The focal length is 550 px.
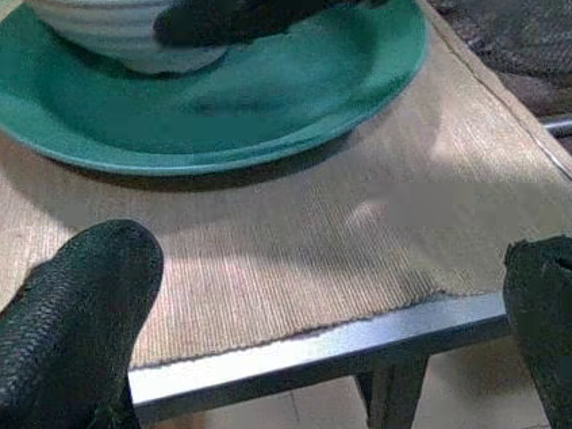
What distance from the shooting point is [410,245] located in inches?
8.39

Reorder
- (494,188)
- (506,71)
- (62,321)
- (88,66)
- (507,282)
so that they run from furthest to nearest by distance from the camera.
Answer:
(506,71)
(88,66)
(494,188)
(507,282)
(62,321)

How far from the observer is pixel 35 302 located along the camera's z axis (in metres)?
0.07

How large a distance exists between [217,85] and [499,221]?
0.504 ft

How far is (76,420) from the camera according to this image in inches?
2.68

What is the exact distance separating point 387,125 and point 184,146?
9.6 centimetres

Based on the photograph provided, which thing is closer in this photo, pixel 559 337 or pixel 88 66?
pixel 559 337

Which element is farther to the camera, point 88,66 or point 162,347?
point 88,66

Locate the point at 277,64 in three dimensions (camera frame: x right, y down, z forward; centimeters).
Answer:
(-0.5, -8.0, 29.3)

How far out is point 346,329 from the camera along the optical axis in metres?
0.19

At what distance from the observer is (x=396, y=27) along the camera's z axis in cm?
27.2

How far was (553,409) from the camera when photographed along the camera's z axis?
0.08m

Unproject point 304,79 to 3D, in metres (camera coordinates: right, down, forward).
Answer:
(0.010, -0.070, 0.284)

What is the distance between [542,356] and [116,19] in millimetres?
215

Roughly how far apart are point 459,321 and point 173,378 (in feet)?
0.33

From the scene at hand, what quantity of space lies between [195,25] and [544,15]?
0.59 meters

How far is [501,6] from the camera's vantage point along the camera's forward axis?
0.66m

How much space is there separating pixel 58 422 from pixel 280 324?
5.19 inches

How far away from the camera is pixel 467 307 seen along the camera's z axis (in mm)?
195

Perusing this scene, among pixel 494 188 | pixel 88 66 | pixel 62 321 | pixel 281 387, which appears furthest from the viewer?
pixel 88 66

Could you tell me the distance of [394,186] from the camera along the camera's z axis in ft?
0.77

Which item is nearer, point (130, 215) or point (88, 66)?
point (130, 215)

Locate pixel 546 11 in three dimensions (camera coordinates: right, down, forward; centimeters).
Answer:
(31.3, -24.3, 65.3)
